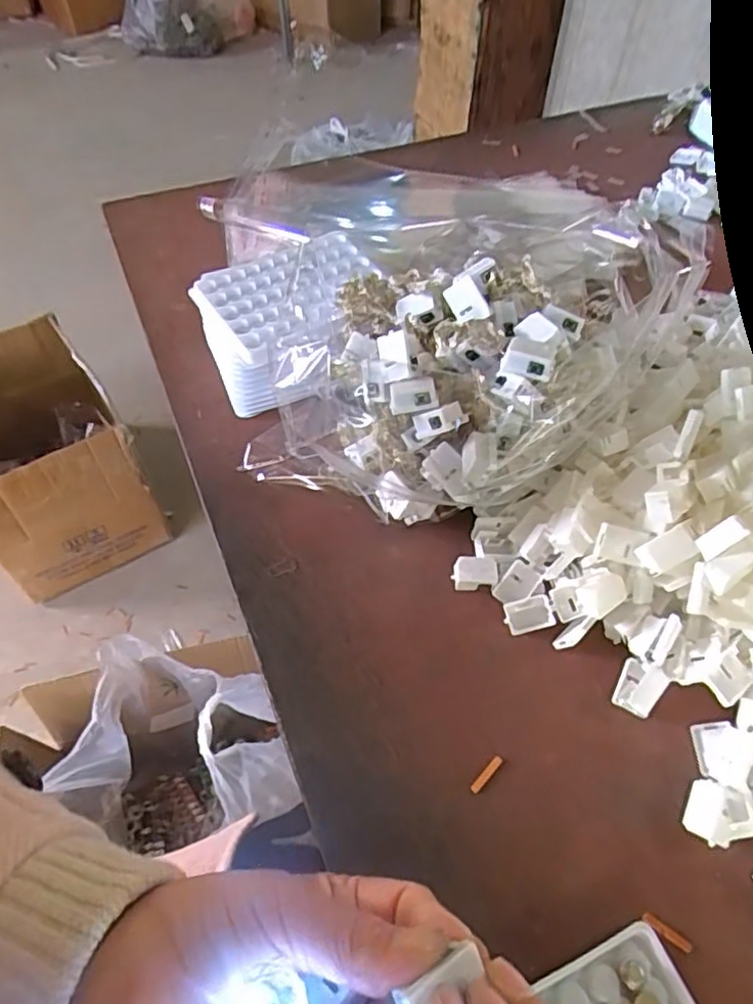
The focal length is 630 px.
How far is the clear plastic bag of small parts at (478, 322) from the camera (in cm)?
41.8
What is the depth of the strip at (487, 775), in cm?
32.4
